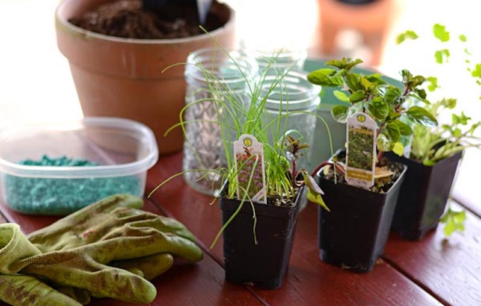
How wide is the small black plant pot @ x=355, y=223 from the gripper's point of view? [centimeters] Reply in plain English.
About 6.4 centimetres across.

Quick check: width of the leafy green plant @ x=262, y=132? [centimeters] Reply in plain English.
Somewhere near 14.9 centimetres.

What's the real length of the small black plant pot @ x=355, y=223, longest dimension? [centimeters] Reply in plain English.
I'd say 10.5 centimetres.

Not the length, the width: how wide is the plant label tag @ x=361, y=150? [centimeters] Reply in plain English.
The plant label tag @ x=361, y=150: about 2.5 centimetres.

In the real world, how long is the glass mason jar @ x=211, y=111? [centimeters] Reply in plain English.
Roughly 14.2 centimetres at its longest.

